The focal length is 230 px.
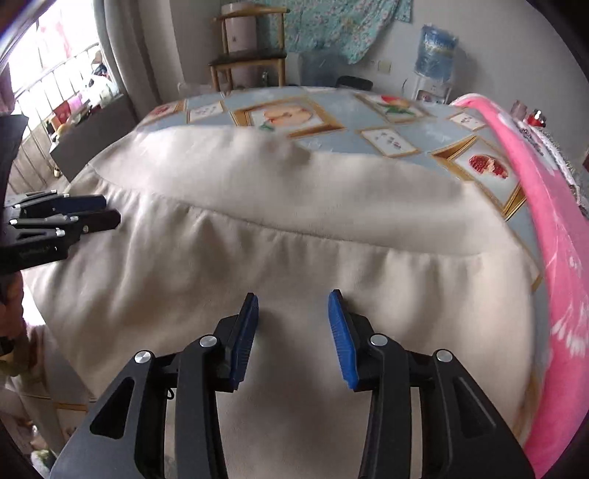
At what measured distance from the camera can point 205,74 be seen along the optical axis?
1185 millimetres

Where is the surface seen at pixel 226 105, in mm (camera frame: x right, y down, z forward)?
(-111, -237, 326)

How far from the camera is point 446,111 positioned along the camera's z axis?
1.008 ft

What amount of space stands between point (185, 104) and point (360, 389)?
49.6cm

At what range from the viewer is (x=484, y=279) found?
11.7cm

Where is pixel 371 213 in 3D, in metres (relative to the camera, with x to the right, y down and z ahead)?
(0.052, -0.020, 0.141)

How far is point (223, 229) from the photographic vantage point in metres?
0.13

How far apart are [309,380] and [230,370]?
0.145 feet

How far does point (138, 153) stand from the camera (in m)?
0.20

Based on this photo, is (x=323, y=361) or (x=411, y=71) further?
(x=411, y=71)

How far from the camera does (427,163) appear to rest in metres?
0.23

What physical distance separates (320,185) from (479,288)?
0.14 meters

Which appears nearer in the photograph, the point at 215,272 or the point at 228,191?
the point at 215,272

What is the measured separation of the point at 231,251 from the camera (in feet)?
0.41

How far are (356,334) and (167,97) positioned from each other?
5.945 feet

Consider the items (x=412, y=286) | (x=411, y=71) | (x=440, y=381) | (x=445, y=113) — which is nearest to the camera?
(x=440, y=381)

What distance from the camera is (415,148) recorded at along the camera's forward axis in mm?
245
